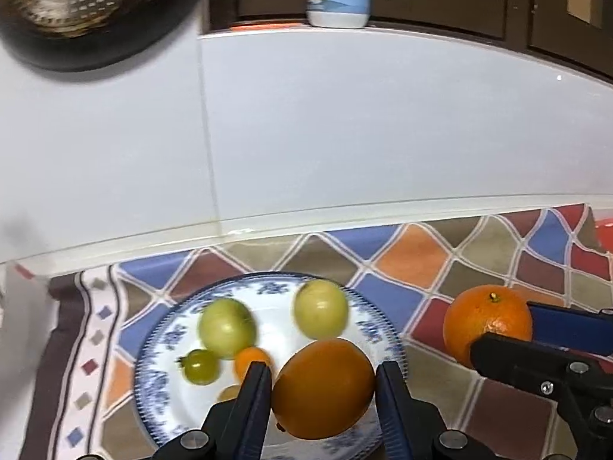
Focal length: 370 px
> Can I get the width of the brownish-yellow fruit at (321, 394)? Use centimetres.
3.7 centimetres
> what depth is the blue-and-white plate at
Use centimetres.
24.7 centimetres
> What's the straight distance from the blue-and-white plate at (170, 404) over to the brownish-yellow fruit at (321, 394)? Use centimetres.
18.5 centimetres
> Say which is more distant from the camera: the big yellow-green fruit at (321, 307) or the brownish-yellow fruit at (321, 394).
the big yellow-green fruit
